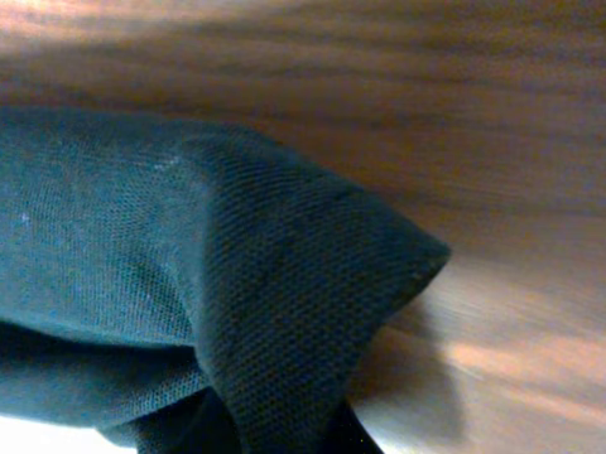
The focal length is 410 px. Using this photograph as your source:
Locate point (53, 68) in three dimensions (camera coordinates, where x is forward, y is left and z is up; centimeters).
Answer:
(10.9, 7.0, 4.4)

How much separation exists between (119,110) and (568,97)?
106 mm

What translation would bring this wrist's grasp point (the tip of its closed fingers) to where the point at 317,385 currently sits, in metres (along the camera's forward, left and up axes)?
(-0.025, -0.008, 0.007)

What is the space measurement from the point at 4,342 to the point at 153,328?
0.231 feet

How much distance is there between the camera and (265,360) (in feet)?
0.239

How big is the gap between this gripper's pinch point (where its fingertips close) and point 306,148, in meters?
0.055

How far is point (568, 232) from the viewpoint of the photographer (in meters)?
0.094

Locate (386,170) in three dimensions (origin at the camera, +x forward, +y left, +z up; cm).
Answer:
(9.8, -2.0, 1.3)

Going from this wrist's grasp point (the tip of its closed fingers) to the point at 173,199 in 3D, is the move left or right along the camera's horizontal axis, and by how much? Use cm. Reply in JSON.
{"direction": "left", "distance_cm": 2.4}

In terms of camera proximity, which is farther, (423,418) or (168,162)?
(423,418)

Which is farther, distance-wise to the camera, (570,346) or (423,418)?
(423,418)

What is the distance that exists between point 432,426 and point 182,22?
0.439ft

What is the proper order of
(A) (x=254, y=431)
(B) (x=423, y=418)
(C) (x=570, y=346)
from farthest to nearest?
(B) (x=423, y=418) > (C) (x=570, y=346) > (A) (x=254, y=431)

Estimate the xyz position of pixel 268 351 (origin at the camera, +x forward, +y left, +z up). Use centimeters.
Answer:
(7.3, 0.6, -2.2)

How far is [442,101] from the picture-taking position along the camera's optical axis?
8.9 centimetres

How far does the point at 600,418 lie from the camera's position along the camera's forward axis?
112mm

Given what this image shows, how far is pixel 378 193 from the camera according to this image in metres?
0.101

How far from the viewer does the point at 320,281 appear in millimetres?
76

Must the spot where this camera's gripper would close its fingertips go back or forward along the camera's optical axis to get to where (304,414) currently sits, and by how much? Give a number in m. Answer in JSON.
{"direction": "back", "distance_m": 0.029}

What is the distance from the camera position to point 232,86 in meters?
0.099

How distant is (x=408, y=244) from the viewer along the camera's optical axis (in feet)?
0.260

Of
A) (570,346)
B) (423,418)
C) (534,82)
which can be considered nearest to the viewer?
(534,82)

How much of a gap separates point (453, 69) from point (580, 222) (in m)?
0.043

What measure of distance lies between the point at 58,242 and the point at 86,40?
54mm

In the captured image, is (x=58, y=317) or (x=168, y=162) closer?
(x=168, y=162)

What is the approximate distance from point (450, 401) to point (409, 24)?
102 mm

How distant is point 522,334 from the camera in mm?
107
